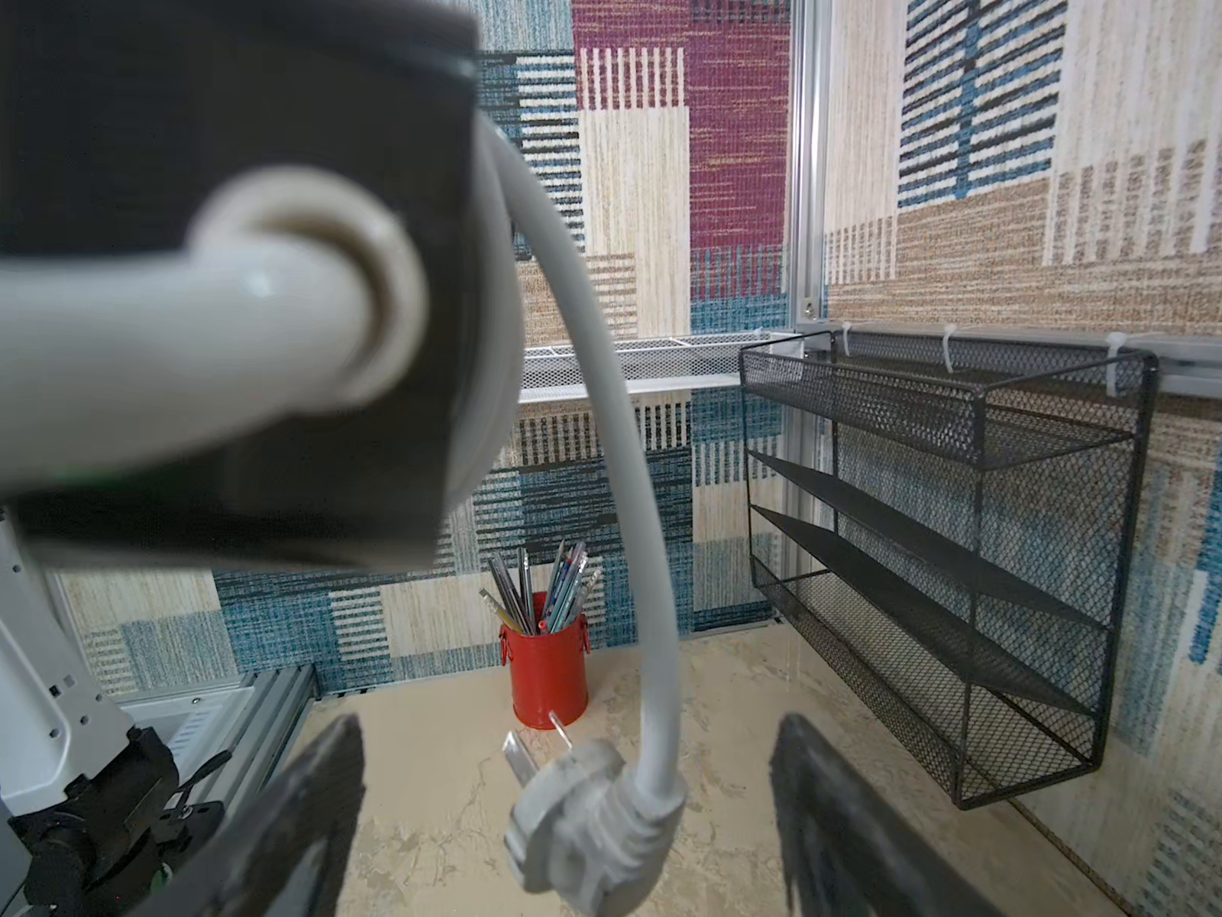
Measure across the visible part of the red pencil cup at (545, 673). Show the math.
True span ≈ 8.6 cm
Endpoints: (511, 679), (584, 668)
Span in the image = sqrt((584 - 511)^2 + (679 - 668)^2) = 74 px
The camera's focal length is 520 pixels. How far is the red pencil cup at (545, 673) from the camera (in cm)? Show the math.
Depth = focal length * true span / span in the image = 520 * 8.6 / 74 = 60.4 cm
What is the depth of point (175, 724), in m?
0.656
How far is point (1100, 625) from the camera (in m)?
0.371
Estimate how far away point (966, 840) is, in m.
0.442
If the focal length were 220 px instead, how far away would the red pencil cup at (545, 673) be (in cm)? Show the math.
Depth = focal length * true span / span in the image = 220 * 8.6 / 74 = 25.6 cm
